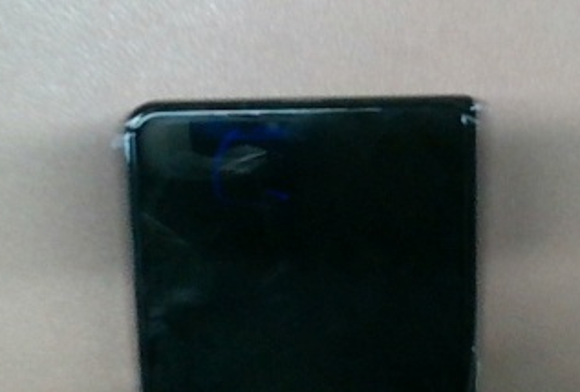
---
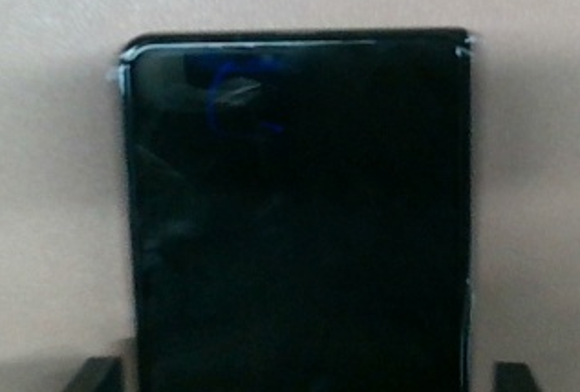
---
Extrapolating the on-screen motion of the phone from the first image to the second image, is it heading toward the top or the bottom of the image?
The top.
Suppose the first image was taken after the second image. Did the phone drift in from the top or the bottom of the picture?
The top.
